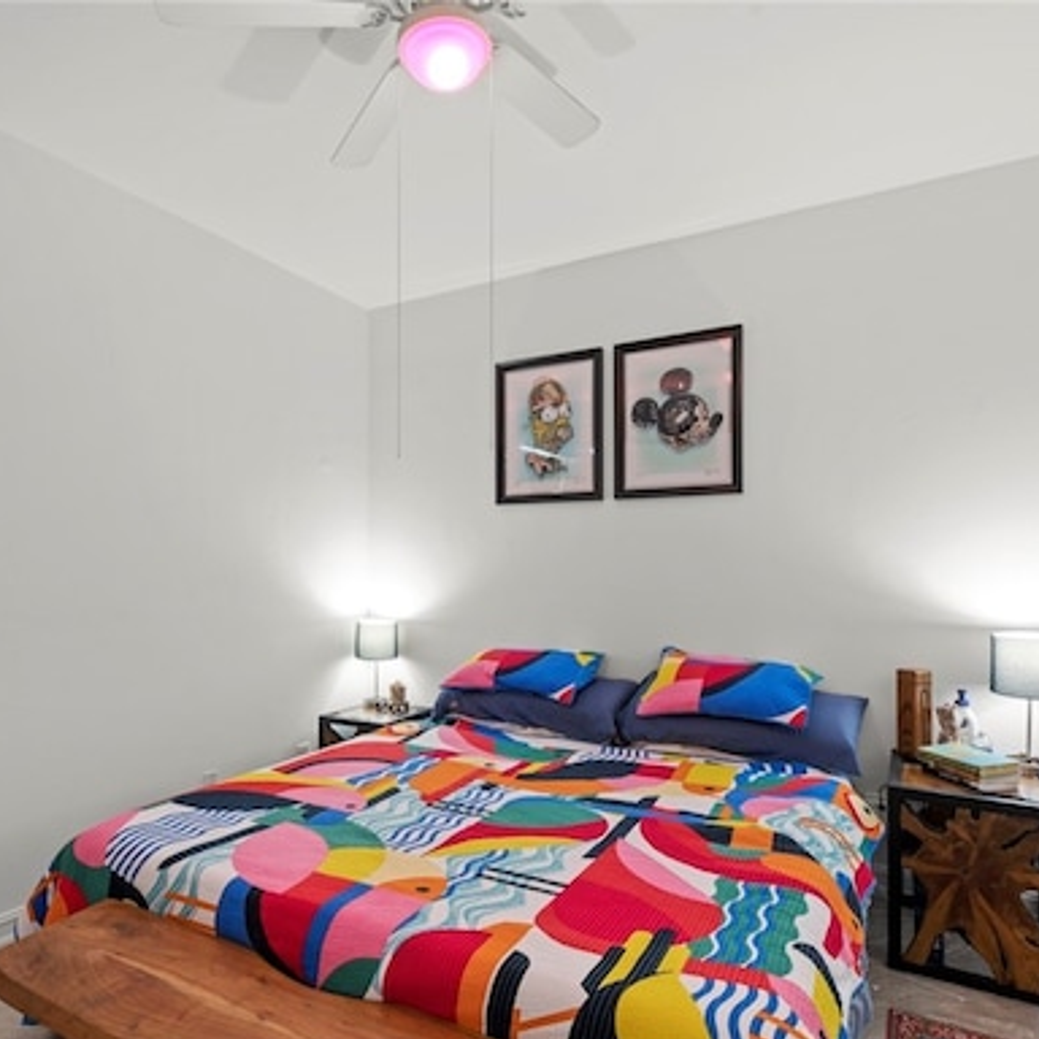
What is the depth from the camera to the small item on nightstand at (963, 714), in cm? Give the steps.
Edges: (963, 688), (963, 744)
Actual size parallel to the image plane ≈ 19.4 cm
Size in pixels = 744 - 688 = 56 px
Focal length ≈ 730 px
Distance = focal length × actual size / size in pixels = 730 × 19.4 / 56 = 252.9 cm
